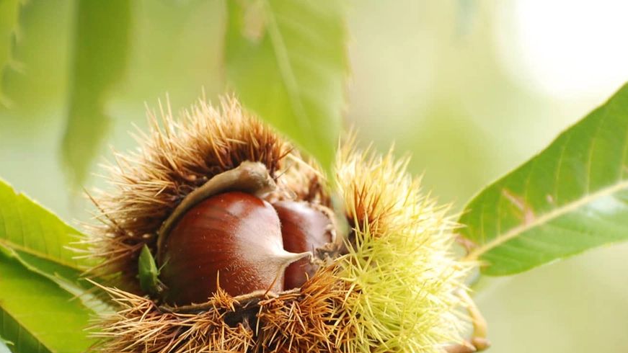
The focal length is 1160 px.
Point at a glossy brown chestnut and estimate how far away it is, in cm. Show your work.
Position in the image: (224, 250)
Edges: (161, 272), (280, 230)
Span in pixels = sqrt((280 - 161)^2 + (272 - 230)^2) = 126 px
True span ≈ 2.5 cm
Depth = focal length * true span / span in pixels = 1160 * 2.5 / 126 = 23.0 cm
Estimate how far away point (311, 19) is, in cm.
17.8
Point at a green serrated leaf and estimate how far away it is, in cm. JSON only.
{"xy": [44, 341], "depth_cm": 24.1}
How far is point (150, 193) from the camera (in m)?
0.245
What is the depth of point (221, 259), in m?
0.232
